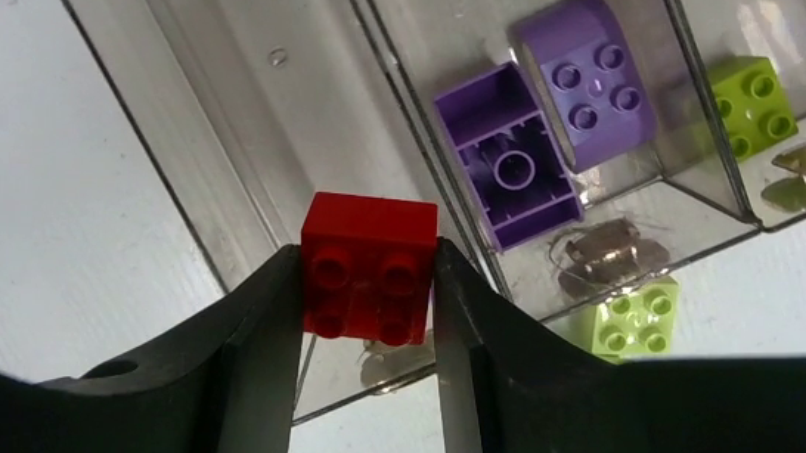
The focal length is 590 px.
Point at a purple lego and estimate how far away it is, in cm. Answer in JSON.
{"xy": [493, 120], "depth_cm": 19.2}
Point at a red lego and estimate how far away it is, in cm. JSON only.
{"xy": [368, 248], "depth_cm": 13.3}
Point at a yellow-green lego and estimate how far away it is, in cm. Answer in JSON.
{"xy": [752, 102], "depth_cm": 20.6}
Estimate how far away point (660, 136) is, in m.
0.221
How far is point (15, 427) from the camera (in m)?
0.040
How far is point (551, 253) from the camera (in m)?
0.218
